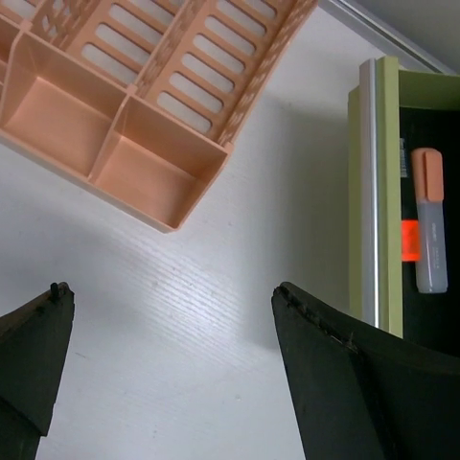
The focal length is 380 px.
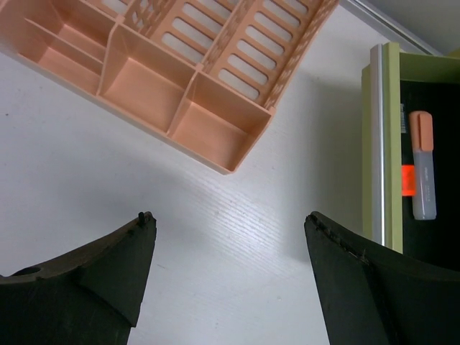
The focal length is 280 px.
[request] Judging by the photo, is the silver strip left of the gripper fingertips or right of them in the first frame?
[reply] right
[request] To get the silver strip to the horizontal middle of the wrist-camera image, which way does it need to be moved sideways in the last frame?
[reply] left
